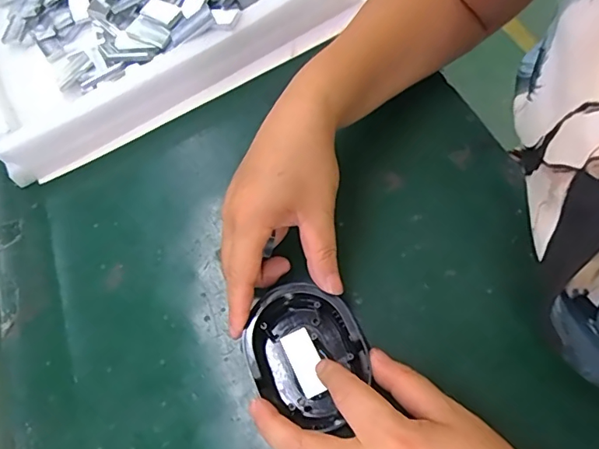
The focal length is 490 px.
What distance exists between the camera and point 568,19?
23.3 centimetres

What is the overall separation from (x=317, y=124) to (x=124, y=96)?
0.643ft

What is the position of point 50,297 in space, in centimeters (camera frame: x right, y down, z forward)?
(-19.9, 5.8, 37.4)

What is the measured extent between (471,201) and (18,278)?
35.8 cm

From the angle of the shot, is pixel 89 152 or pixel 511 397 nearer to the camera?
pixel 511 397

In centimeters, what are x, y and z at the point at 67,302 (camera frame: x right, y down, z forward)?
(-18.3, 6.1, 37.1)

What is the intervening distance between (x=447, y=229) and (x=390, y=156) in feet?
0.242

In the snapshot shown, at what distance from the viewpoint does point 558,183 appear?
0.249 meters

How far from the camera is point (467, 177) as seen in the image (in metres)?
0.376

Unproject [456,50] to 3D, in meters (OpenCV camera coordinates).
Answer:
(0.122, -0.136, 0.403)

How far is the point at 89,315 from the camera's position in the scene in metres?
0.362

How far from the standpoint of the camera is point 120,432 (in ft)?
1.043

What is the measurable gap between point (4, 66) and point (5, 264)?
0.705 feet

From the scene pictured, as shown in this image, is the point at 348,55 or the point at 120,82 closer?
the point at 348,55

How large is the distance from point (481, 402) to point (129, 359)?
23.2 cm

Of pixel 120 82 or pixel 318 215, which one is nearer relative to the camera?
pixel 318 215

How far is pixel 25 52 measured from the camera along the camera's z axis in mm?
485

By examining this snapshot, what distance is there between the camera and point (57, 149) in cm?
41.6

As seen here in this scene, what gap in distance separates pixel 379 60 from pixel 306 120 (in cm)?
7.7

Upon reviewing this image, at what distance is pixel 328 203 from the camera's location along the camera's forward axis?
0.316 metres

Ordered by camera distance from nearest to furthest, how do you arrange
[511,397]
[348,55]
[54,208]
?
[511,397] → [348,55] → [54,208]

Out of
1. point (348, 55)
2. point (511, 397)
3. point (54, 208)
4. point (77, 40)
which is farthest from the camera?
point (77, 40)

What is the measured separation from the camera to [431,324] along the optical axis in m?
0.329
